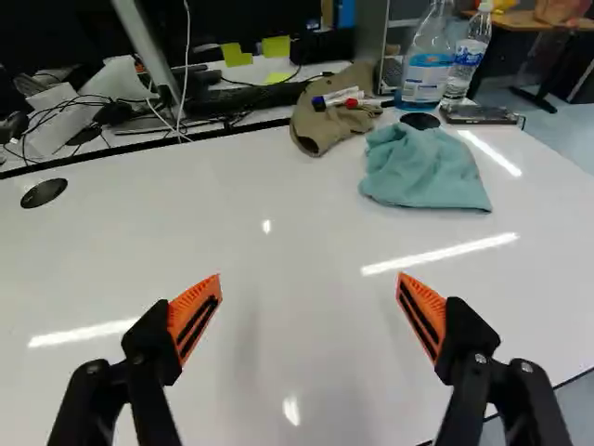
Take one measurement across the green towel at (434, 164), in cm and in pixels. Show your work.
True size ≈ 18.8 cm
Opposite edges: (366, 161), (477, 166)
Size in pixels = √((477 - 366)² + (166 - 161)²) = 111 px
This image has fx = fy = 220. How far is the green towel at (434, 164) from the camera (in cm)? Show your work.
Distance from the camera = focal length × true size / size in pixels = 220 × 18.8 / 111 = 37.3 cm
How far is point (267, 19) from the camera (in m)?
0.532
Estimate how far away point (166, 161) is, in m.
0.480
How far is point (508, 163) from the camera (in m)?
0.413
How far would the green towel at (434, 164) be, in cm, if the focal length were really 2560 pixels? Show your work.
Distance from the camera = focal length × true size / size in pixels = 2560 × 18.8 / 111 = 433.6 cm
